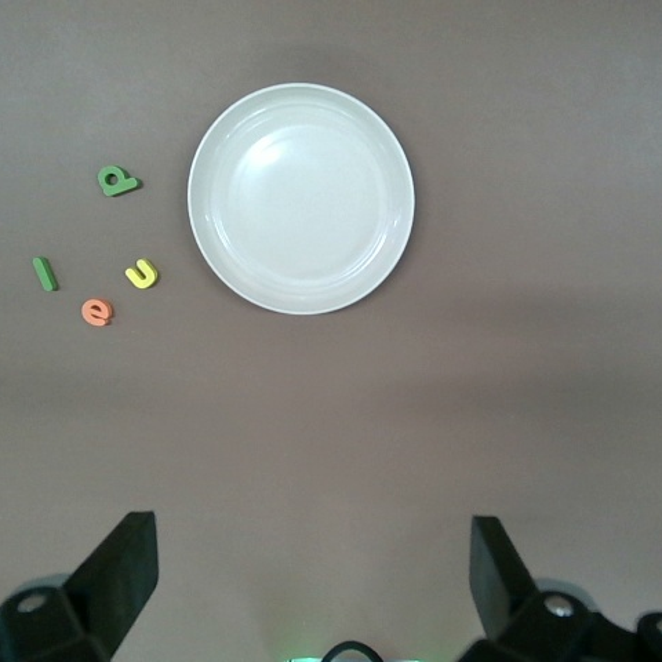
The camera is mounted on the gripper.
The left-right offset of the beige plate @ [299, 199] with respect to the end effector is 3.5 centimetres left.
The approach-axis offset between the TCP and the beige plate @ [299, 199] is 34.4 centimetres.
